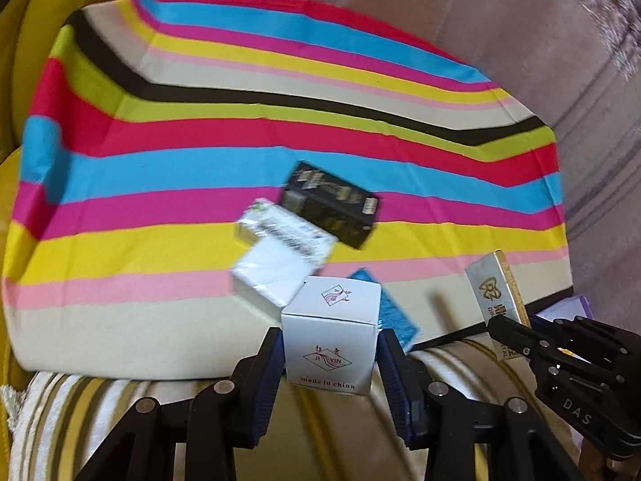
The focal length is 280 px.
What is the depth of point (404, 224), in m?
0.287
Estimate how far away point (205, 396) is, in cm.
7.0
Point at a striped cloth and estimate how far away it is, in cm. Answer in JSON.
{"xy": [176, 109], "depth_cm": 27.3}
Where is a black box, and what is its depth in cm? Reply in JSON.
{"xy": [338, 206], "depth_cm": 21.4}
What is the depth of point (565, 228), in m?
0.416
